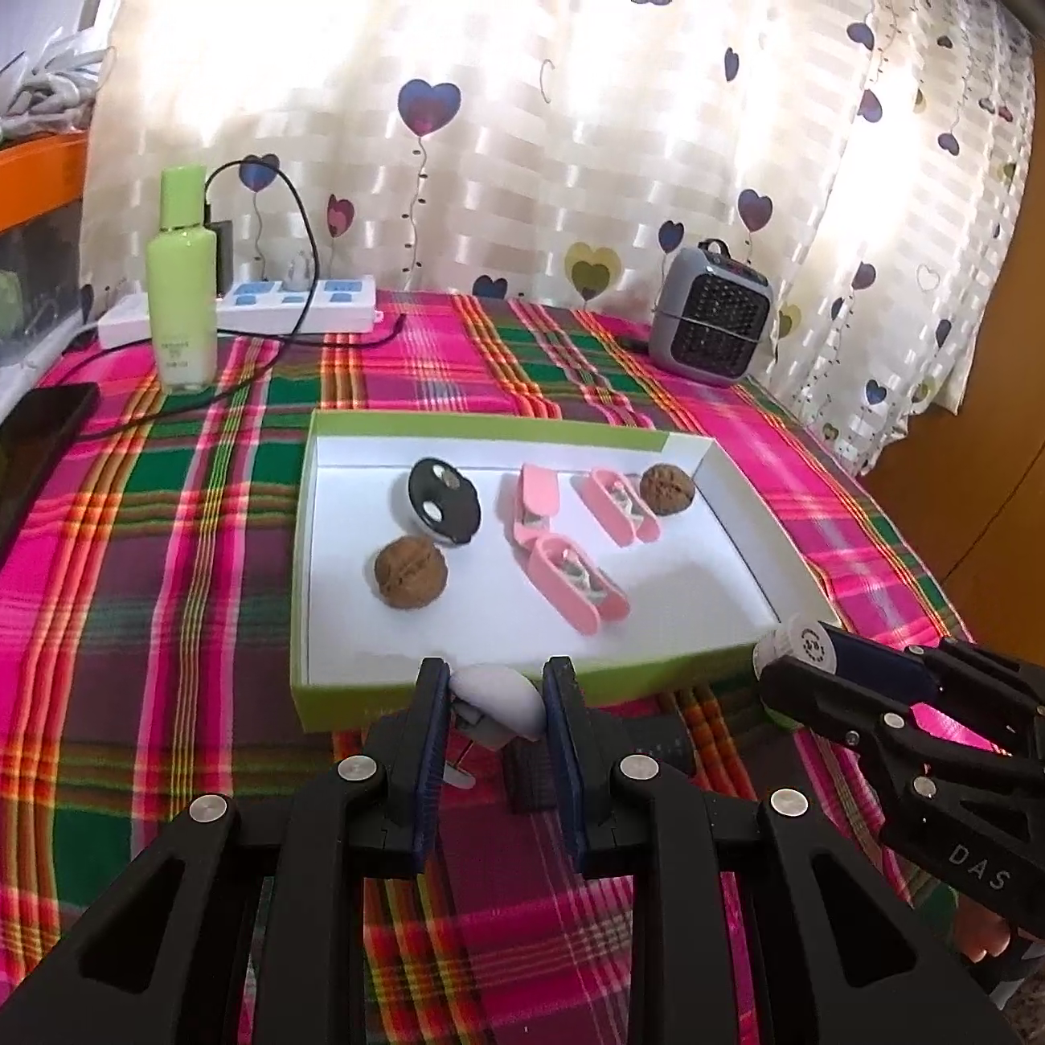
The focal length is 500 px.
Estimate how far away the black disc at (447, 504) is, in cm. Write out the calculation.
Real size ≈ 4.1 cm
Endpoints: (410, 470), (477, 531)
Apparent size = sqrt((477 - 410)^2 + (531 - 470)^2) = 91 px
Distance = focal length * real size / apparent size = 500 * 4.1 / 91 = 22.5 cm
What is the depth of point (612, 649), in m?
0.207
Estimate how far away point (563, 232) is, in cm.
50.1
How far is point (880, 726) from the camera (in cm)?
10.0
